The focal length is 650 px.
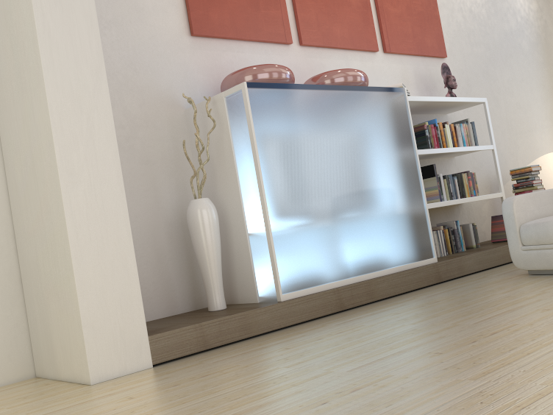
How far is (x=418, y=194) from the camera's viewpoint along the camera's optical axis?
5128mm

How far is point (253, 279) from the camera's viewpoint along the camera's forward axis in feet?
13.8

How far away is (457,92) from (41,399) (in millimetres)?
5422

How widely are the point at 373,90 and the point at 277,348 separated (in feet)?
7.83

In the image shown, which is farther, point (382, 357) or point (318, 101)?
point (318, 101)

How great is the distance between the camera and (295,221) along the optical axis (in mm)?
4220

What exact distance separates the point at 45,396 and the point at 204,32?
9.39 ft

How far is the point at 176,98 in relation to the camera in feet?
15.0

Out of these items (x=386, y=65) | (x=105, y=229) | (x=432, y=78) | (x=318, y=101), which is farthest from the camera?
(x=432, y=78)

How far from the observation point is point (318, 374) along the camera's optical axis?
259 cm

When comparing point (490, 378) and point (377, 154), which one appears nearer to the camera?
point (490, 378)

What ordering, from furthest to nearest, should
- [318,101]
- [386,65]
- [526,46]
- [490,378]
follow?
[526,46], [386,65], [318,101], [490,378]

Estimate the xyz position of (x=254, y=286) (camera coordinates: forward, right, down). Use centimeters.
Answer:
(421, -14, 51)

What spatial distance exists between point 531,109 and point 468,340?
592 cm

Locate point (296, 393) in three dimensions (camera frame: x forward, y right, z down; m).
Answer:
(2.33, 0.07, 0.66)

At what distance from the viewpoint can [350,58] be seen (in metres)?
5.90

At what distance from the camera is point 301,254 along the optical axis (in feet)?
13.8

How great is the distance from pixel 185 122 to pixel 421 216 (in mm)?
1957

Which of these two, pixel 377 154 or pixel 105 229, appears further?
pixel 377 154

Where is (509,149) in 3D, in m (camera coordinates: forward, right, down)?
(7.52, 2.63, -0.65)

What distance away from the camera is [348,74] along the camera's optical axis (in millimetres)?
4934

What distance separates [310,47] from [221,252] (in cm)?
212

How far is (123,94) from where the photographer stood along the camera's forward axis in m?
4.29
